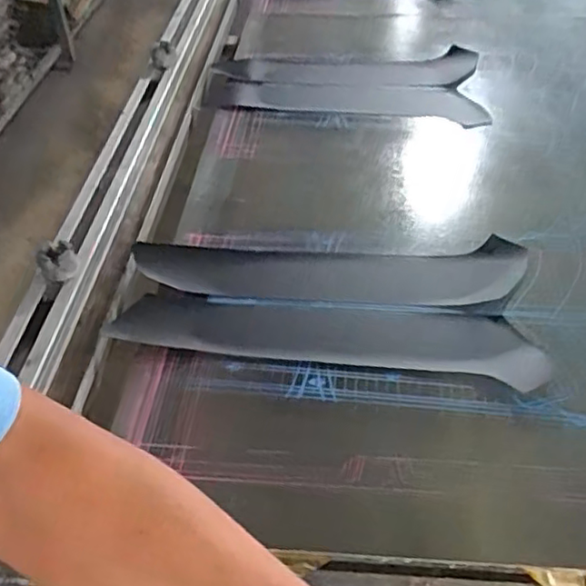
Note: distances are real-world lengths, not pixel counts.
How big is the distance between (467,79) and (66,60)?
2115mm

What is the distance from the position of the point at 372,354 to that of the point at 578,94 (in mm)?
673

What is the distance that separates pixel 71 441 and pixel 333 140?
2.439 feet

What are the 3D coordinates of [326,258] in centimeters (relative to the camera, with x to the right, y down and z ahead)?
(3.9, -3.9, 73.4)

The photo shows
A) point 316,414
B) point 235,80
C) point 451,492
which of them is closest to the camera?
point 451,492

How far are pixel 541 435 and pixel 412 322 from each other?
170 mm

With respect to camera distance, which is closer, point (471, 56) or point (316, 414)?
point (316, 414)

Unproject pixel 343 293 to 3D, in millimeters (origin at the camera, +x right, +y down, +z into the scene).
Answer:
(55, 0, 688)

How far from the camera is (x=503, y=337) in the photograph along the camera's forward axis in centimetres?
63.6

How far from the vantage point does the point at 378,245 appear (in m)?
0.749

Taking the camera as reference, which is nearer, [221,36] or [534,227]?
[534,227]

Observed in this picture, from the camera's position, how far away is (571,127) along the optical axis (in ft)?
3.174

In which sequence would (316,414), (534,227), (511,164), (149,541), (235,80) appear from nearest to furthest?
(149,541)
(316,414)
(534,227)
(511,164)
(235,80)

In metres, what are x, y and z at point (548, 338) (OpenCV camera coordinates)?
(0.257, 0.046, 0.633)

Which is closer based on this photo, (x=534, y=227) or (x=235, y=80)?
(x=534, y=227)

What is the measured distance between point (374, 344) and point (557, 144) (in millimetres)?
507

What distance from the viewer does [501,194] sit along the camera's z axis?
2.655 ft

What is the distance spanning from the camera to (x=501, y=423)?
0.566m

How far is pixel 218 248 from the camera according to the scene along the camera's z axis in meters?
0.751

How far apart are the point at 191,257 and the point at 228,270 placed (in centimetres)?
4.9

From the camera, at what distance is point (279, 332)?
2.118 feet

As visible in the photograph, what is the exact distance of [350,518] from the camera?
50.9 cm

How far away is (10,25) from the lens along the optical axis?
2.274 meters
